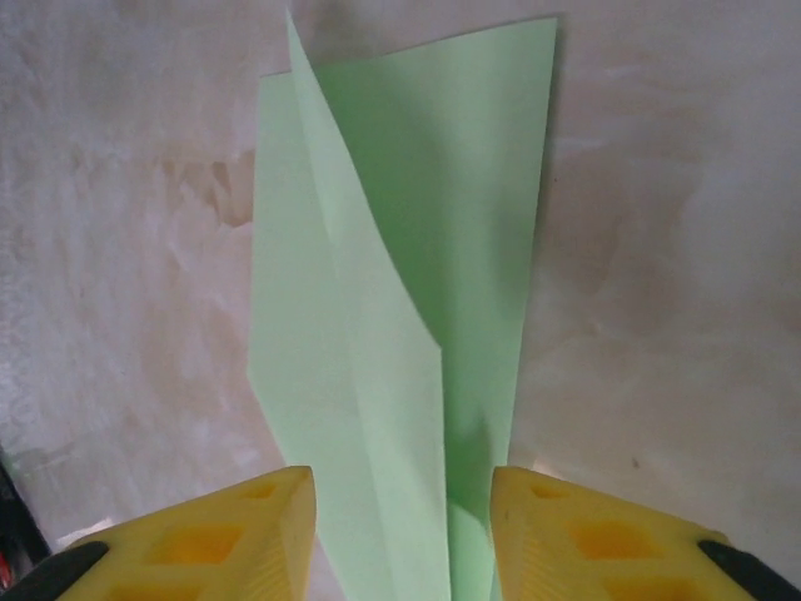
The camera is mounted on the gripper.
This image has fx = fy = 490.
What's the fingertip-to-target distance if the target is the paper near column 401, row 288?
4.9 cm

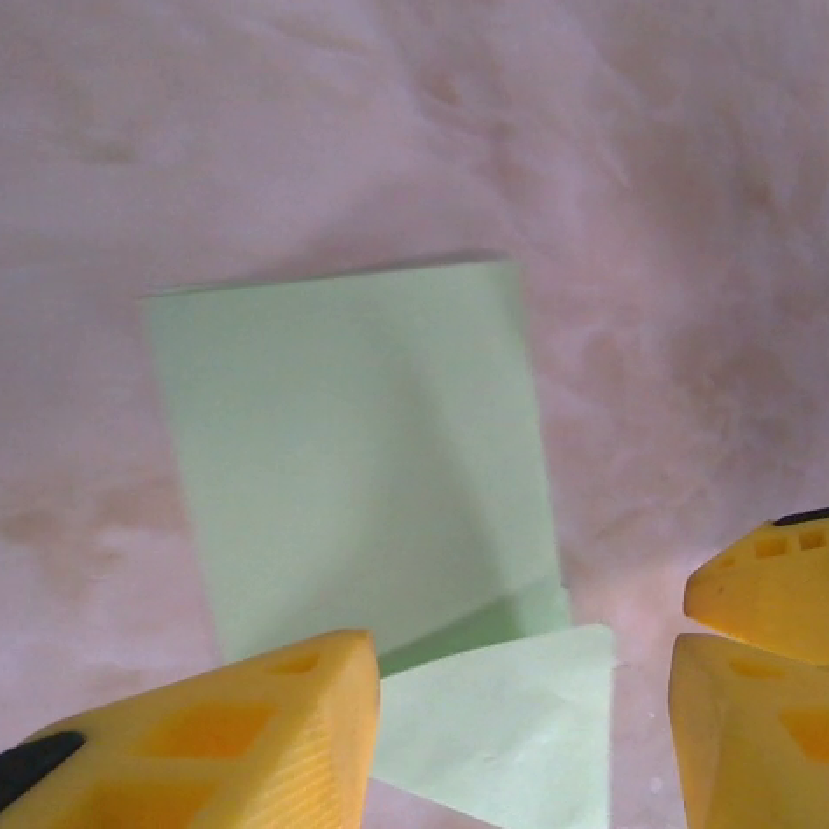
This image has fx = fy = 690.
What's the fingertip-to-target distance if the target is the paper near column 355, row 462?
9.3 cm

